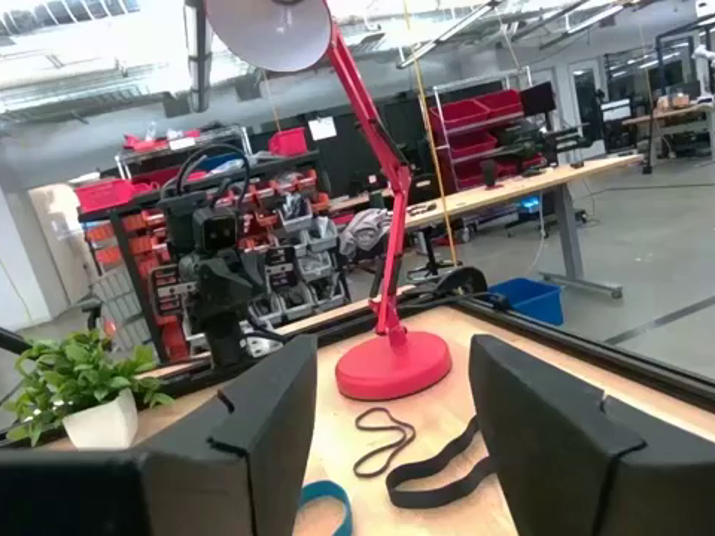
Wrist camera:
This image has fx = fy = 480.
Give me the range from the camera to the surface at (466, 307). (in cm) 75
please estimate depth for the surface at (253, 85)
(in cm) 514
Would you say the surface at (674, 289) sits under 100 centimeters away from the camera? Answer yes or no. no
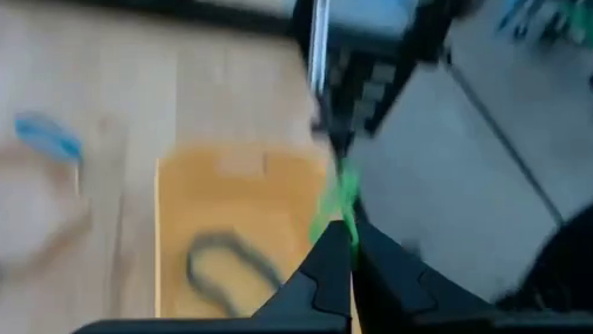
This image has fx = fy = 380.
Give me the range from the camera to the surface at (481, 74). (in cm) 275
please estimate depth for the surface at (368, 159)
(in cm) 176
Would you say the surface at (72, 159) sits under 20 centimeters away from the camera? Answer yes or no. no
